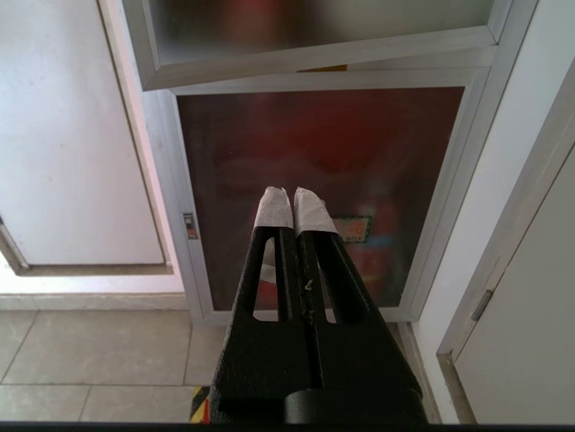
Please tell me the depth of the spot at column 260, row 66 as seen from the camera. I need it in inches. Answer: 23.3 inches
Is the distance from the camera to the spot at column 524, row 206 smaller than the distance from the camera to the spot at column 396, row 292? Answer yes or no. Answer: yes
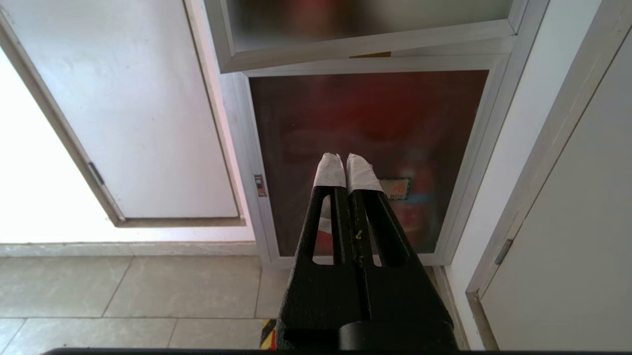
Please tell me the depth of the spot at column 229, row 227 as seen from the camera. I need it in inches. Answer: 52.3 inches
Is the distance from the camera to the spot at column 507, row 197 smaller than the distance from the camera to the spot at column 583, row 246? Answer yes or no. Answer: no
